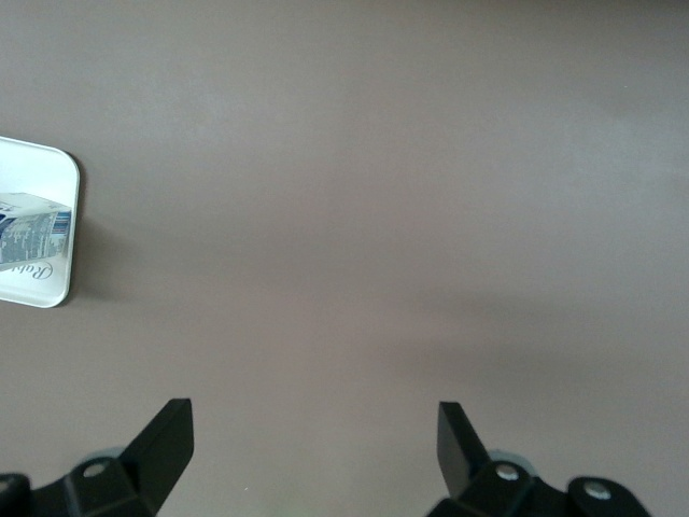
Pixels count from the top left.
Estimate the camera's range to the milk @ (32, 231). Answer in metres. 0.514 m
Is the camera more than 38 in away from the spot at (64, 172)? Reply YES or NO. NO
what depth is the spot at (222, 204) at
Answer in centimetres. 56.3 cm
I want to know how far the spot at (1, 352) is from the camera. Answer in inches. 23.7 in
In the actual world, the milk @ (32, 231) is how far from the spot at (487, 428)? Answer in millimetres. 678 mm
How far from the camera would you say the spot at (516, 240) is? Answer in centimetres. 57.2 cm
